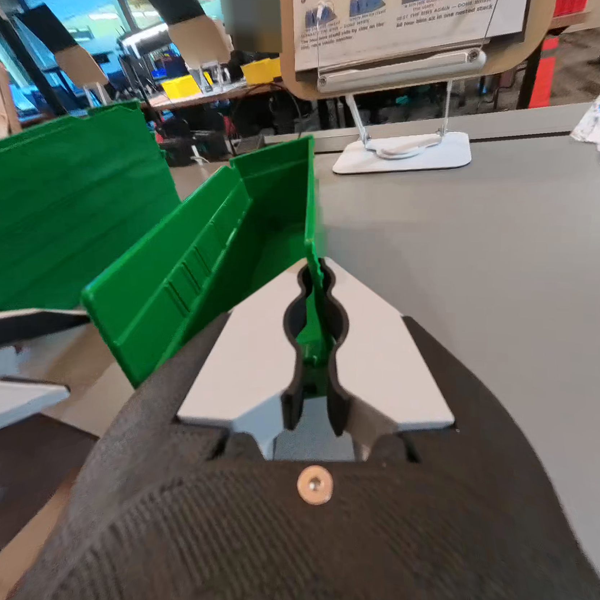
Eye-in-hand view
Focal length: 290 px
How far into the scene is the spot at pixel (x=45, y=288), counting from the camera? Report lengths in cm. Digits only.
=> 33.4
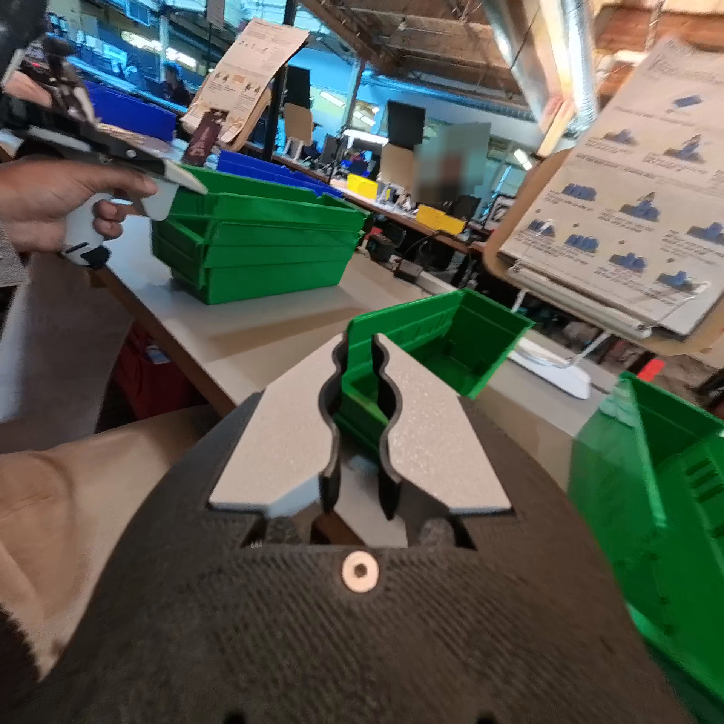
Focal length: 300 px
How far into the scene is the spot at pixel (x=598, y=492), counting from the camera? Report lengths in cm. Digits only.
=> 24.0
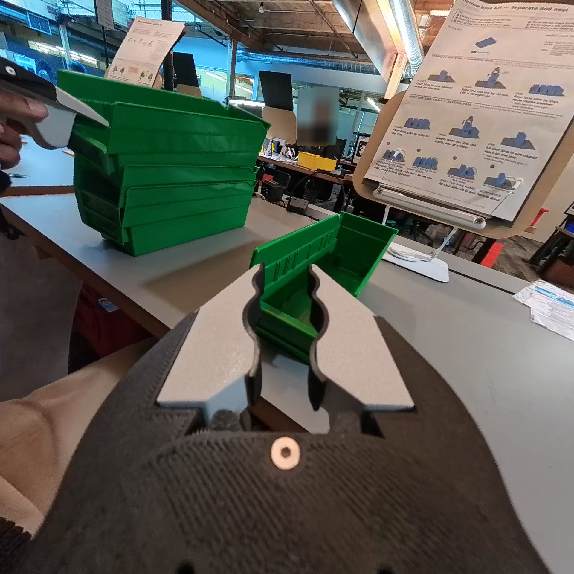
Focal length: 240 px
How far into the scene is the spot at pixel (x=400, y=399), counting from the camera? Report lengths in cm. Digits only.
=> 6.4
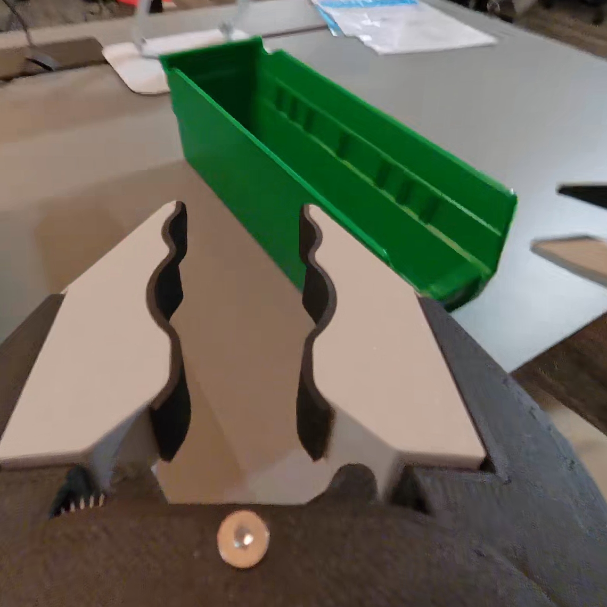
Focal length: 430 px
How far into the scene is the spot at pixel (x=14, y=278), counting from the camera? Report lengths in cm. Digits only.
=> 29.2
